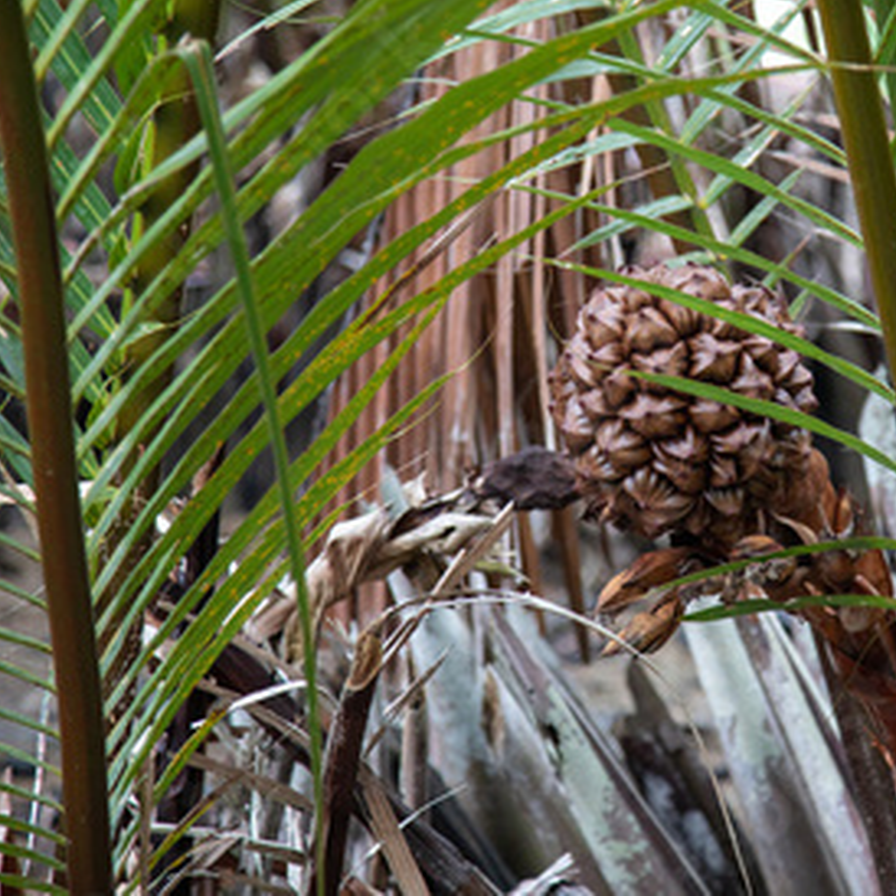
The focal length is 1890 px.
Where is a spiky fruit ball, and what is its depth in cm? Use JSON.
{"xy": [678, 430], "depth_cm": 191.3}
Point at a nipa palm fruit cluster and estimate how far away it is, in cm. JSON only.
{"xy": [730, 495], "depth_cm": 190.4}
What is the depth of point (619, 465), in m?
1.918
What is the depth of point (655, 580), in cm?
188.5
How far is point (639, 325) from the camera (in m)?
1.951
